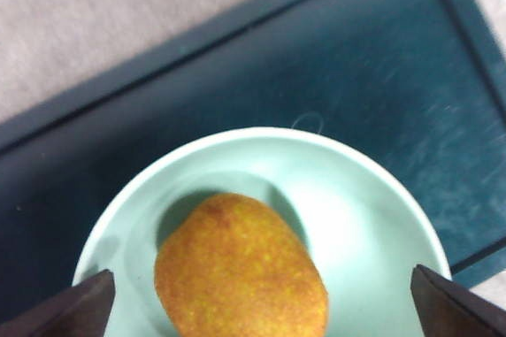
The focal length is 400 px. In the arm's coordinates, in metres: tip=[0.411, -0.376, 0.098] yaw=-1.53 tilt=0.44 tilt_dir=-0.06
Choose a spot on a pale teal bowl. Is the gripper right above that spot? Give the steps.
Pale teal bowl: pixel (373, 235)
Spot straight below the gripper: (264, 268)
Offset right in the picture ≈ 0.045 m
Offset up in the picture ≈ 0.011 m
Picture right, in the arm's axes = (cos(yaw), sin(yaw)) = (cos(-1.53), sin(-1.53)) = (0.041, -0.999)
Picture up, in the arm's axes = (-sin(yaw), cos(yaw)) = (0.999, 0.041)
Move = offset right · picture right + offset up · picture up = 0.045 · (0.041, -0.999) + 0.011 · (0.999, 0.041) = (0.013, -0.045) m
Target = tip + move = (0.411, -0.376) + (0.013, -0.045) = (0.424, -0.421) m
Length of the move = √(0.013² + (-0.045)²) = 0.047 m
Lined up (within 0.02 m)? 0.047 ≥ 0.02, so no
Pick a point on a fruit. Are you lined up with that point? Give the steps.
Fruit: pixel (240, 289)
Spot straight below the gripper: (264, 268)
Offset right in the picture ≈ -0.009 m
Offset up in the picture ≈ -0.007 m
Picture right, in the arm's axes = (cos(yaw), sin(yaw)) = (cos(-1.53), sin(-1.53)) = (0.041, -0.999)
Picture up, in the arm's axes = (-sin(yaw), cos(yaw)) = (0.999, 0.041)
Move = offset right · picture right + offset up · picture up = -0.009 · (0.041, -0.999) + (-0.007) · (0.999, 0.041) = (-0.007, 0.009) m
Target = tip + move = (0.411, -0.376) + (-0.007, 0.009) = (0.404, -0.367) m
Length of the move = √((-0.007)² + 0.009²) = 0.011 m
Lined up (within 0.02 m)? 0.011 < 0.02, so yes
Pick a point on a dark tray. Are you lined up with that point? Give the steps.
Dark tray: pixel (240, 83)
Spot straight below the gripper: (264, 268)
Offset right in the picture ≈ -0.010 m
Offset up in the picture ≈ 0.082 m
Picture right, in the arm's axes = (cos(yaw), sin(yaw)) = (cos(-1.53), sin(-1.53)) = (0.041, -0.999)
Picture up, in the arm's axes = (-sin(yaw), cos(yaw)) = (0.999, 0.041)
Move = offset right · picture right + offset up · picture up = -0.010 · (0.041, -0.999) + 0.082 · (0.999, 0.041) = (0.082, 0.013) m
Target = tip + move = (0.411, -0.376) + (0.082, 0.013) = (0.493, -0.363) m
Length of the move = √(0.082² + 0.013²) = 0.083 m
Lined up (within 0.02 m)? 0.083 ≥ 0.02, so no
